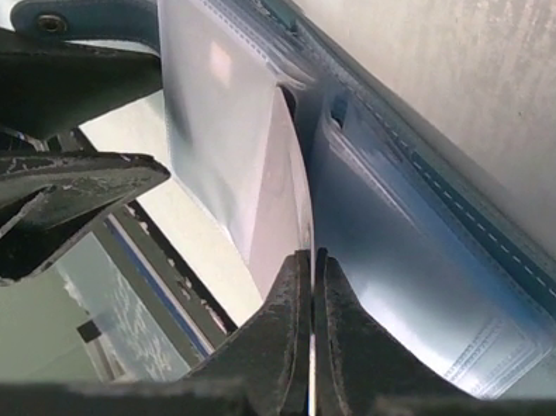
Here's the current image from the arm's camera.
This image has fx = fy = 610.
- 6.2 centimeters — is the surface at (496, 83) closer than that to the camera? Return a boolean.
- False
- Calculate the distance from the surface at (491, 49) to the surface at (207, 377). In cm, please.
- Around 6.9 centimeters
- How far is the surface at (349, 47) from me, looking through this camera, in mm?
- Around 130 millimeters
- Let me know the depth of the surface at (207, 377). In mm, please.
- Around 77 millimeters
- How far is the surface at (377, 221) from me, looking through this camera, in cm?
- Around 13.2 centimeters
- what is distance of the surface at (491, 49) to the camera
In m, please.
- Around 0.099 meters
